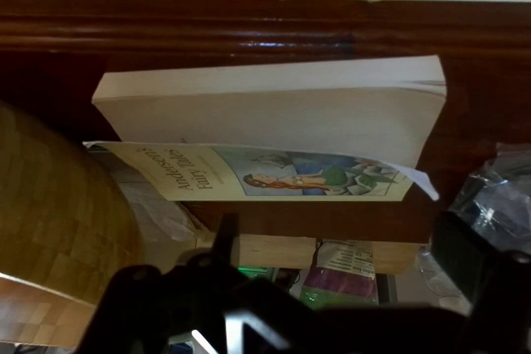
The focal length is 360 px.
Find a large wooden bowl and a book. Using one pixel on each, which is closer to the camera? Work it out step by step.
Large wooden bowl: pixel (45, 230), depth: about 17.4 cm
Book: pixel (356, 108), depth: about 20.3 cm
Depths: 17.4 < 20.3
Answer: large wooden bowl
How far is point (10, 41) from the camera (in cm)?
21.2
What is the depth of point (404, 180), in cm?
27.7
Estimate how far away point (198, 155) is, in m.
0.251
